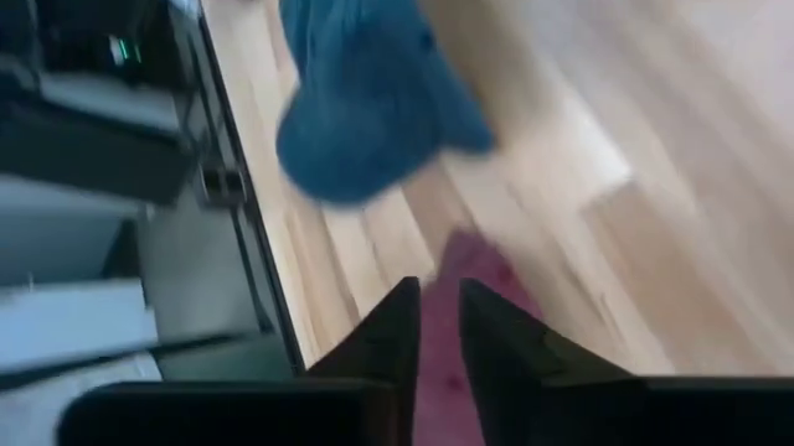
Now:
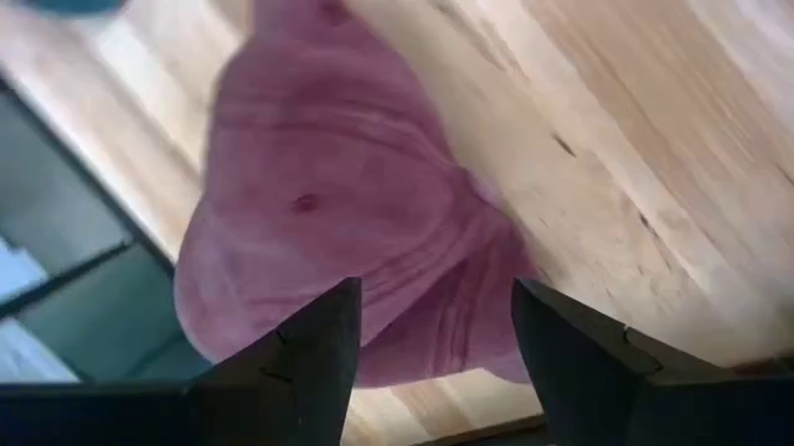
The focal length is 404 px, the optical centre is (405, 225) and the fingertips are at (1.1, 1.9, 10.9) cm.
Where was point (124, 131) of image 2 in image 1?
[319, 274]
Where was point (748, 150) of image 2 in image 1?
out of view
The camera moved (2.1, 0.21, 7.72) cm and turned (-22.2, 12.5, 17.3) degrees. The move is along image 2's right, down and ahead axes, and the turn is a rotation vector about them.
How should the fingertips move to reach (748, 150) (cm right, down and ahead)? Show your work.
Match in image 1: out of view, so can't triangulate
Depth by eye ≈ 11.1 cm
Right of the camera ≈ 9.6 cm
Down from the camera ≈ -2.1 cm
From the fingertips = (right, down, depth) - fingertips = (9.6, -2.1, 11.1) - (1.1, 1.9, 10.9) = (8.5, -4.0, 0.2) cm
If I closed now, would that point be between the fingertips? no
